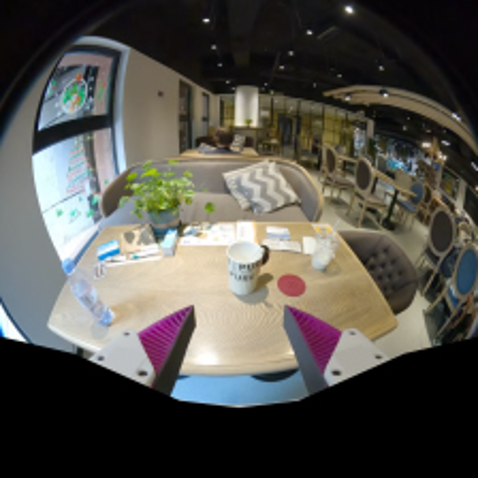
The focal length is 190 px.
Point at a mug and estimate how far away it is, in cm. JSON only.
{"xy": [248, 265], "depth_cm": 43.8}
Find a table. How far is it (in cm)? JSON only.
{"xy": [225, 331], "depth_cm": 41.4}
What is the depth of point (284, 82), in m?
4.010
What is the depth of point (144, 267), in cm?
57.8
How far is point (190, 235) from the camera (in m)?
0.744
